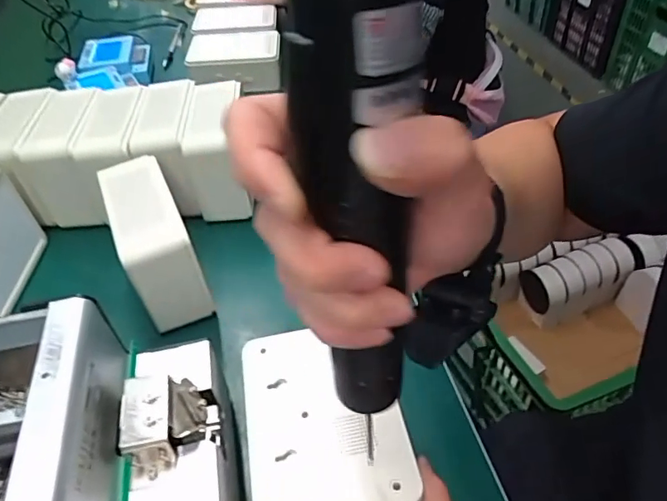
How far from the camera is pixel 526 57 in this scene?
2.22 m

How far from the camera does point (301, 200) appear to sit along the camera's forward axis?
6.28 inches

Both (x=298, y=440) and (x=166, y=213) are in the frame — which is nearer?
(x=298, y=440)

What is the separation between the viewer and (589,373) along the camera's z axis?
1.03 meters

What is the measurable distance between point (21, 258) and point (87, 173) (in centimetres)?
12.1

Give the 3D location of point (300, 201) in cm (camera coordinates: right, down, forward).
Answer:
(-1.0, -1.5, 15.9)

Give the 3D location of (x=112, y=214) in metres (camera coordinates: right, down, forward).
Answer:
(-0.183, -0.030, 0.416)

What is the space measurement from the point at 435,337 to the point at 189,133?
0.35 m

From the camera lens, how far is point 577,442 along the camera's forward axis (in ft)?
1.37

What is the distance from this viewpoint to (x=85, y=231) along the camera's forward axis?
1.851 ft

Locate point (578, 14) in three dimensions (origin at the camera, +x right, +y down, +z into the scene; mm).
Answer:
(981, -944, 2006)

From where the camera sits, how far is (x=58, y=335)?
0.906ft

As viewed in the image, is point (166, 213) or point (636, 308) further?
point (636, 308)

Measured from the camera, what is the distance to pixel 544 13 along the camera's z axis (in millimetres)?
2249

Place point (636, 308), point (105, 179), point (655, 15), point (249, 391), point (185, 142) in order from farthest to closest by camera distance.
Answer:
point (655, 15)
point (636, 308)
point (185, 142)
point (105, 179)
point (249, 391)

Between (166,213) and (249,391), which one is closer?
(249,391)

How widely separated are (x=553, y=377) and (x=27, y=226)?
982 mm

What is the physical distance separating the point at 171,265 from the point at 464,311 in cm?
23.9

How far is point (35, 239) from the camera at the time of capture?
53.0cm

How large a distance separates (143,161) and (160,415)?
268mm

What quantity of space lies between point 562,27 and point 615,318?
1543 mm

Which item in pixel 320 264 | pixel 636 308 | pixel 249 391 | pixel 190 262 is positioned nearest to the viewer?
pixel 320 264

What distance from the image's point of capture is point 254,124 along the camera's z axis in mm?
168
